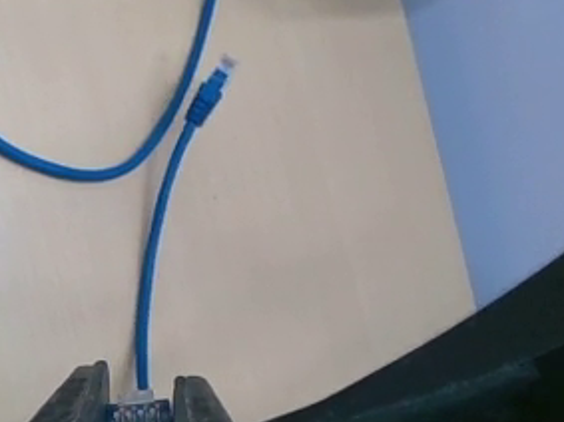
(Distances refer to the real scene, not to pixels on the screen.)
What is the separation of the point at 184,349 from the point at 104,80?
0.151 m

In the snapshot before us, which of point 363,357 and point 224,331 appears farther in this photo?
point 363,357

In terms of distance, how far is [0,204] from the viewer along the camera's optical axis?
1.129 ft

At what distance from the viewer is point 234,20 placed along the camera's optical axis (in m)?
0.523

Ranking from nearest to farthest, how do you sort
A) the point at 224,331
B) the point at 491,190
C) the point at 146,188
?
the point at 146,188
the point at 224,331
the point at 491,190

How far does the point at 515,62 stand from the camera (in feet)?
2.382

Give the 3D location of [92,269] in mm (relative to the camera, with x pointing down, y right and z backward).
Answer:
(29, -94, -380)

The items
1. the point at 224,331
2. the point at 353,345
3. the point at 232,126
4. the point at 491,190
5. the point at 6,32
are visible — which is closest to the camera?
the point at 6,32

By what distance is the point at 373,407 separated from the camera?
6.55 inches

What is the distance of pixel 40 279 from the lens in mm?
354

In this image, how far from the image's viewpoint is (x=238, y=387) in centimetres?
45.3

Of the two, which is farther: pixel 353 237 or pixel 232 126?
pixel 353 237

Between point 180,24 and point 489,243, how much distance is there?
16.05 inches

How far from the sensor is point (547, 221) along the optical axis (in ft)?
2.409

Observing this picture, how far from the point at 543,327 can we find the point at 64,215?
263mm

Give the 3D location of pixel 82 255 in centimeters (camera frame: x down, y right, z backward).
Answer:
(2.2, -9.9, -37.7)

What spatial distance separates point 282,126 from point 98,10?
16.3cm

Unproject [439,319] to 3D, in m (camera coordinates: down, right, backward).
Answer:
(0.094, 0.132, -0.683)

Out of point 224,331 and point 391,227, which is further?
point 391,227

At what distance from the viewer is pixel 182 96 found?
460 mm

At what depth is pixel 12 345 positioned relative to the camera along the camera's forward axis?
33.3cm

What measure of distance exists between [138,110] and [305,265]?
0.167 metres

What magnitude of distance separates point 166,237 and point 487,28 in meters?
0.423
